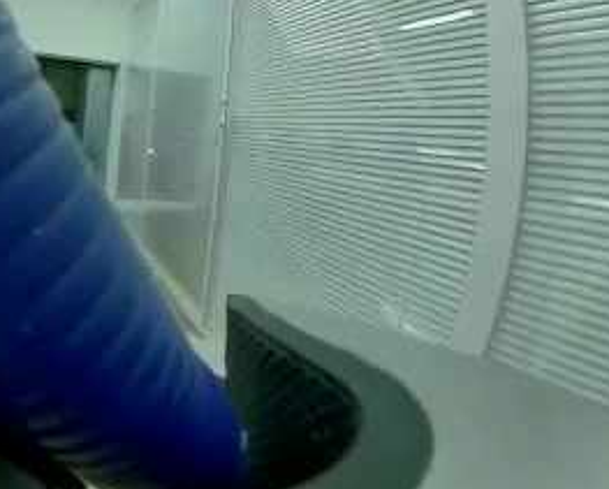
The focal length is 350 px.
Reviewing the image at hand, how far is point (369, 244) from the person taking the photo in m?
1.091

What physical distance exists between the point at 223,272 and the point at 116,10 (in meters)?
3.533

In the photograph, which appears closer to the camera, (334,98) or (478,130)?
(478,130)

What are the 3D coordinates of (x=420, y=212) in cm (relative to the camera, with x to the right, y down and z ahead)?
(29.9, -7.4, 95.6)

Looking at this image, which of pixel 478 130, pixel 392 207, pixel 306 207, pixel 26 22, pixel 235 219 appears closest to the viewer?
pixel 478 130

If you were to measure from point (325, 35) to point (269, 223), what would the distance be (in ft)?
2.445

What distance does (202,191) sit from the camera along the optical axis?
1.885m

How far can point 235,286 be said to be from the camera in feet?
5.532

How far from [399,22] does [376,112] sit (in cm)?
26.4

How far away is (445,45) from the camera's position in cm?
81.4

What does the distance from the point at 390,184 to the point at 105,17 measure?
395.1 centimetres

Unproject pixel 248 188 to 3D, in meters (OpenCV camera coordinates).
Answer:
(-0.236, -0.238, 1.541)

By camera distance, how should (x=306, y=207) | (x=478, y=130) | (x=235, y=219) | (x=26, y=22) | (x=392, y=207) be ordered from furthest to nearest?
(x=26, y=22)
(x=235, y=219)
(x=306, y=207)
(x=392, y=207)
(x=478, y=130)

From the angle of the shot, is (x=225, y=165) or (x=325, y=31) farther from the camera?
(x=225, y=165)

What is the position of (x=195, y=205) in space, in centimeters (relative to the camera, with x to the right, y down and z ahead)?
(-61.6, -21.2, 197.6)

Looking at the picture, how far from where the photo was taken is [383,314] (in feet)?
3.515

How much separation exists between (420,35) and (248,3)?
0.954 metres

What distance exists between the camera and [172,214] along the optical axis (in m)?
2.283

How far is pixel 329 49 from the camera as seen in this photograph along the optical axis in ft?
3.585

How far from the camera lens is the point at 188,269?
2106mm

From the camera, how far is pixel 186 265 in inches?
84.14

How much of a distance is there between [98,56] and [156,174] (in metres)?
2.089

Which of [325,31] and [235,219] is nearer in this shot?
[325,31]
